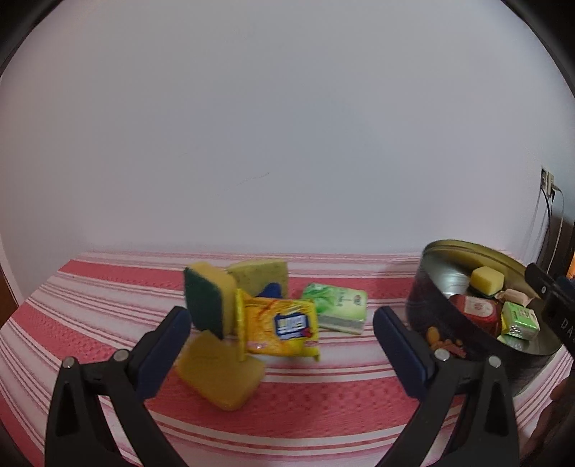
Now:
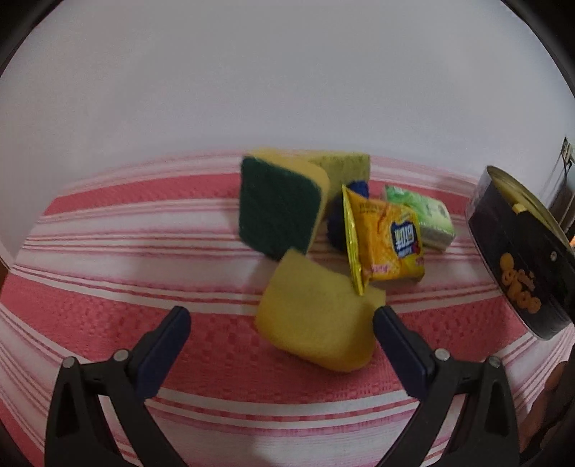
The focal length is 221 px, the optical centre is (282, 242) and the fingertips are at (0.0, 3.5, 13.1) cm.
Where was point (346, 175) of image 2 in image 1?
[266, 278]
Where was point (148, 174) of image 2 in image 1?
[143, 263]
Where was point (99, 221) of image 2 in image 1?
[102, 289]
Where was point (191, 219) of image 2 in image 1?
[164, 303]
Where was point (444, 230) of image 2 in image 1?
[350, 317]
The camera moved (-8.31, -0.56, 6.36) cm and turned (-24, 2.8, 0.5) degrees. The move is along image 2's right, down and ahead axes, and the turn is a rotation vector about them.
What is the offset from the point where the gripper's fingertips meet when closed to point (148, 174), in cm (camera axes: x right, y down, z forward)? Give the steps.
Match in image 1: (143, 263)
Lens distortion: too large to triangulate
Depth ≈ 24.6 cm
Right of the camera ≈ -17.9 cm
Down from the camera ≈ -9.1 cm
Offset = (right, down, depth) - fingertips = (-17.9, -9.1, 24.6) - (0.0, 3.5, 13.1) = (-17.9, -12.6, 11.5) cm
Would closing now pinch that exact spot? no
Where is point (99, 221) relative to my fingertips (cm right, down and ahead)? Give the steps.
Match in image 1: (102, 289)
Lens distortion: too large to triangulate
Depth ≈ 18.7 cm
Right of the camera ≈ -20.9 cm
Down from the camera ≈ -2.4 cm
Offset = (right, down, depth) - fingertips = (-20.9, -2.4, 18.7) - (0.0, 3.5, 13.1) = (-20.9, -5.9, 5.6) cm
Would closing now pinch that exact spot? no
